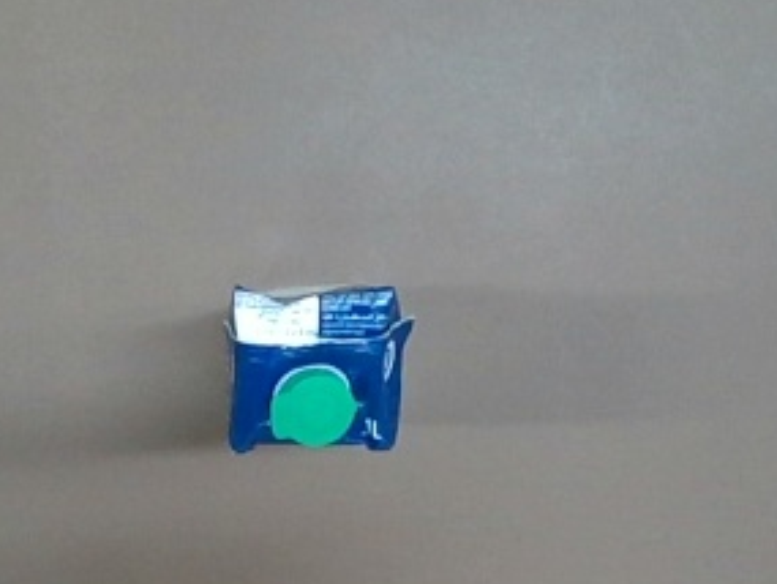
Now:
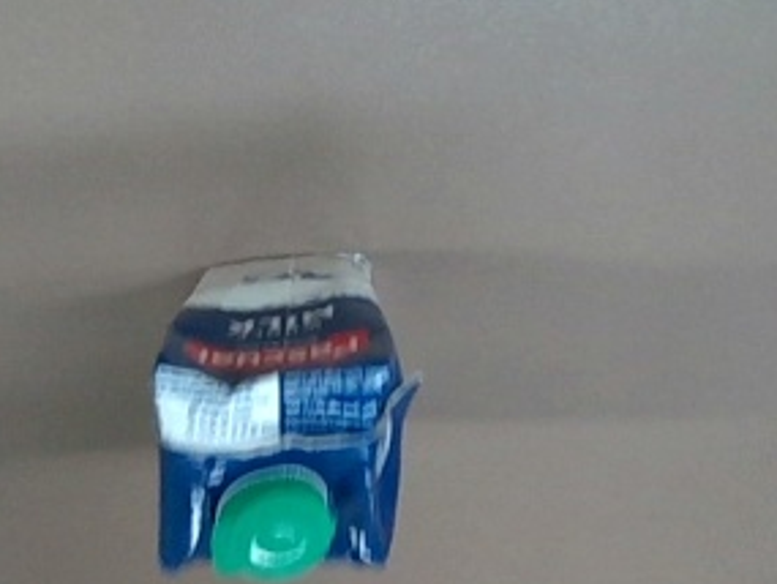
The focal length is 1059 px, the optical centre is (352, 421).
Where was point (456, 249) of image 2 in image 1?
[442, 287]
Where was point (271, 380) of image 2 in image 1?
[312, 299]
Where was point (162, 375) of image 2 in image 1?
[238, 297]
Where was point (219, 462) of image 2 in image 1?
[276, 352]
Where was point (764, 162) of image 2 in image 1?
[673, 218]
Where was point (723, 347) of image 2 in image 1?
[654, 363]
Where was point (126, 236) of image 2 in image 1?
[188, 277]
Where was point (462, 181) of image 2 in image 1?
[445, 234]
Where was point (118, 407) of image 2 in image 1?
[176, 416]
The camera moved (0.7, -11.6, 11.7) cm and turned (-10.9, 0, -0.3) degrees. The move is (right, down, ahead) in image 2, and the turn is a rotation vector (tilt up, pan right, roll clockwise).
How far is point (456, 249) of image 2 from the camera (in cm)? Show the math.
Match in image 1: (442, 287)
Lens distortion: small
With the camera's turn undone = (442, 287) rotated by (10.9, 0, 0.3) degrees = (447, 75)
Shift in y = 75 - 249 = -174 px
Pixels from centre = 75 - 421 = -346 px
Depth = (focal length * move down - pixels from centre * move ahead) / shift = (1059 * (-11.6) - (-346) * 11.7) / (-174) = (-12284.4 - (-4048.2)) / (-174) = -8236.2 / (-174) = 47.3 cm
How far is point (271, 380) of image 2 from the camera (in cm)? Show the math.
Match in image 1: (312, 299)
Lens distortion: small
With the camera's turn undone = (312, 299) rotated by (10.9, 0, 0.3) degrees = (312, 87)
Shift in y = 87 - 380 = -293 px
Pixels from centre = 87 - 421 = -334 px
Depth = (focal length * move down - pixels from centre * move ahead) / shift = (1059 * (-11.6) - (-334) * 11.7) / (-293) = (-12284.4 - (-3907.8)) / (-293) = -8376.6 / (-293) = 28.6 cm
